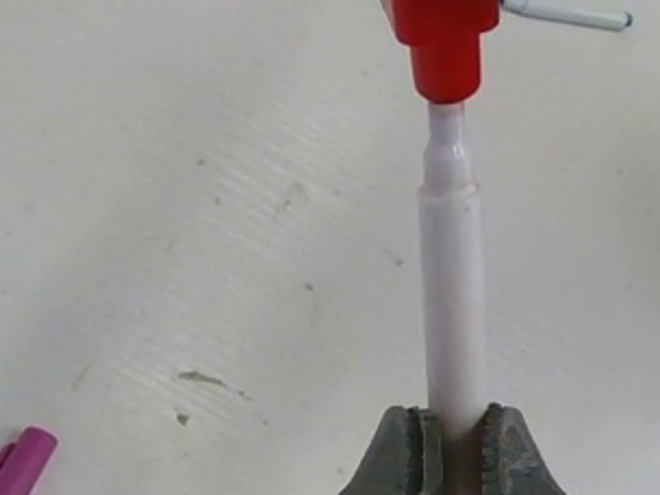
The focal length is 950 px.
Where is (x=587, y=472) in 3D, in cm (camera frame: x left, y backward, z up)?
(-11.1, -39.0, -9.7)

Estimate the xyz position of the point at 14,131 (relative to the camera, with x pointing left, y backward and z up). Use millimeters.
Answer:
(108, -353, 40)

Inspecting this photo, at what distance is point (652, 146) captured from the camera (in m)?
0.481

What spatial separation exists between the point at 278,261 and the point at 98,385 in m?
0.083

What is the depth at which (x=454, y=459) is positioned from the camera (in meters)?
0.126

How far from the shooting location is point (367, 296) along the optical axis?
1.254 feet

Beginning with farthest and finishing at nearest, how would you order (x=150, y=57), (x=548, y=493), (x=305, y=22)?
(x=305, y=22), (x=150, y=57), (x=548, y=493)

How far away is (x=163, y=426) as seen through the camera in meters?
0.333

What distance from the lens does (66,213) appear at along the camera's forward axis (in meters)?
0.349

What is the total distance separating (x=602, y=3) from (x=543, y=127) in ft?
0.330

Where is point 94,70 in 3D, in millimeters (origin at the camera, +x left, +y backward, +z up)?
(86, -375, 65)

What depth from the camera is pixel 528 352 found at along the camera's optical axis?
0.402 meters

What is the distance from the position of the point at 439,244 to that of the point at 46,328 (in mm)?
232

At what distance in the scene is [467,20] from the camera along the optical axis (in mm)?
112

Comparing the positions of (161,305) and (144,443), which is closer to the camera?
(144,443)

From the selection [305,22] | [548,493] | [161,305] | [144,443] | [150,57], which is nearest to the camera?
[548,493]

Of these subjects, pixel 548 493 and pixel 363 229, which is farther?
pixel 363 229

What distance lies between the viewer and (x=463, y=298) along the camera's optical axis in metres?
0.129

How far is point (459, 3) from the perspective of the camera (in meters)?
0.111

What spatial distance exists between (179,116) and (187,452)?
0.430ft

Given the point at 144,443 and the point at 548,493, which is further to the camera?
the point at 144,443

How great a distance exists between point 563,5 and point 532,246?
0.146m

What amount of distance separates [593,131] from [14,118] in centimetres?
26.8
